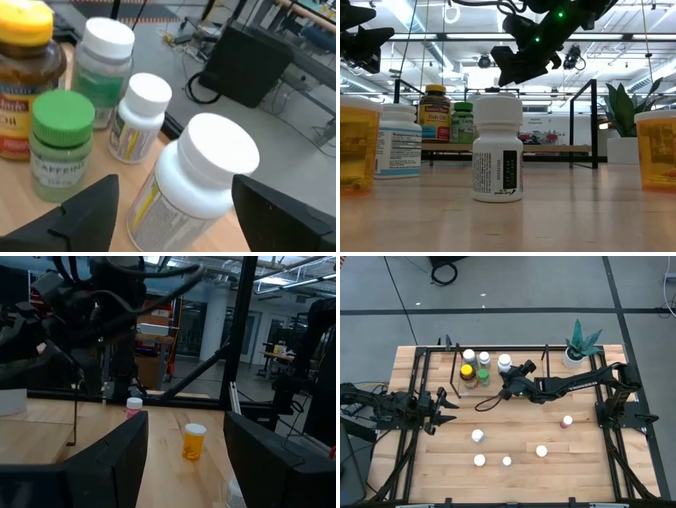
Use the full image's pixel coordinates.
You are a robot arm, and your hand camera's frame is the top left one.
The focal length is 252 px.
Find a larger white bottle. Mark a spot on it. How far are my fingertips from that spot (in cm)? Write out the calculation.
Where the fingertips would meet: pixel (179, 183), depth ≈ 10.9 cm
Larger white bottle: pixel (191, 186), depth ≈ 16.5 cm
Forward = object depth − fingertip depth = 16.5 − 10.9 = 5.6 cm
Right of the fingertips ≈ 1.4 cm
Down from the fingertips ≈ 1.2 cm
Distance = √(forward² + right² + down²) = √(5.6² + 1.4² + 1.2²) = 5.9 cm
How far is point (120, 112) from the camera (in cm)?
25.5
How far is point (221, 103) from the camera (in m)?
2.238
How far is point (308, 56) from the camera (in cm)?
230.1
